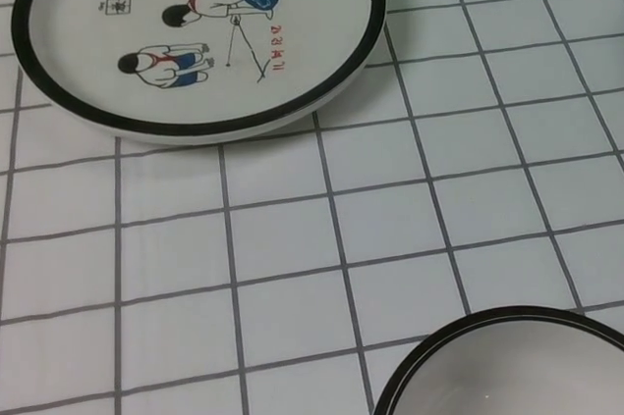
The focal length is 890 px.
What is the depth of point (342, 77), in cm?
43.0
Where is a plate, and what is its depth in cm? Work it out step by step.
Position in the image: (200, 8)
Edges: (12, 18), (383, 18)
Apparent size = 383 - 12 = 371 px
Real size: about 18.6 cm
Distance = focal length * real size / apparent size = 890 * 18.6 / 371 = 44.6 cm
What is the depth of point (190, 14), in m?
0.48
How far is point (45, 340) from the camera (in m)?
0.36
